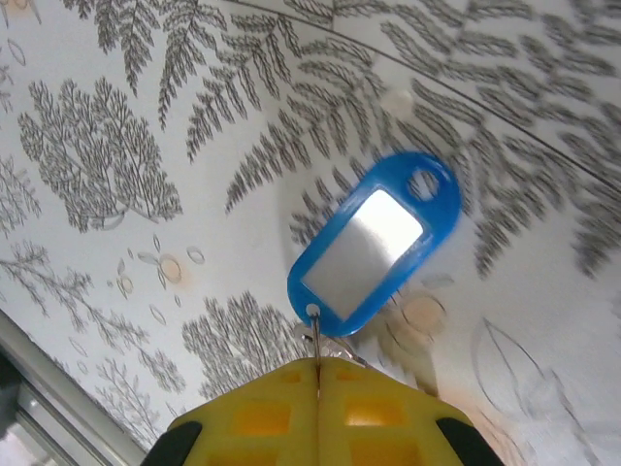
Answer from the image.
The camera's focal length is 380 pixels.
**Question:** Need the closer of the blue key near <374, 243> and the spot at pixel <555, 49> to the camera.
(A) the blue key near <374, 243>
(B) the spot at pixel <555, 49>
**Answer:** B

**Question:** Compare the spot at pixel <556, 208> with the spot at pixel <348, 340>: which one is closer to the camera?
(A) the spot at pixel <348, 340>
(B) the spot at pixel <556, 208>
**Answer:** B

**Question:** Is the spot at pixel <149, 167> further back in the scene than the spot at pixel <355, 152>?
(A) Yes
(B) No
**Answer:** A

